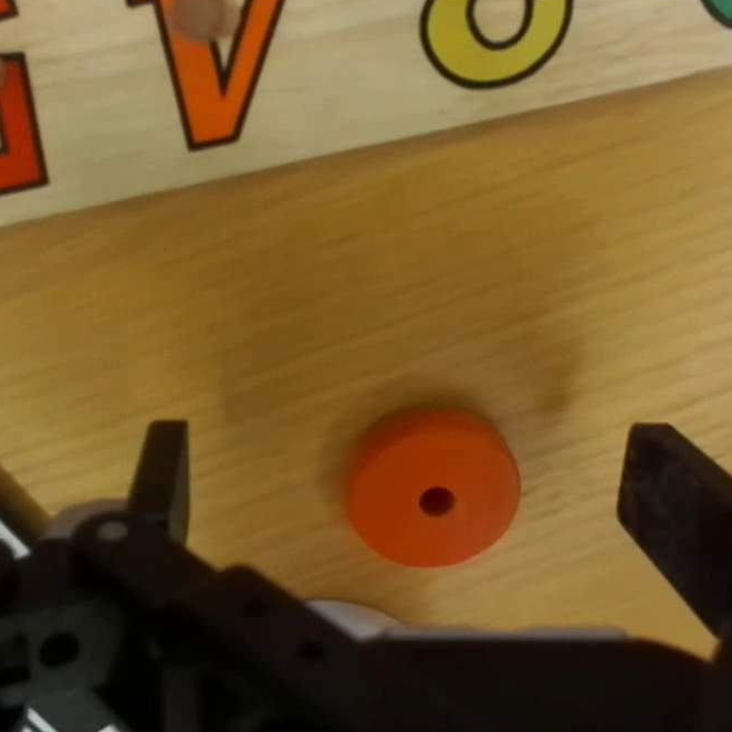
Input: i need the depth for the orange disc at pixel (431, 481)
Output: It's roughly 7 in from the lens.
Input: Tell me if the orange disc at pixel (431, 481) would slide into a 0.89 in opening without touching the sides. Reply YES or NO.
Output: NO.
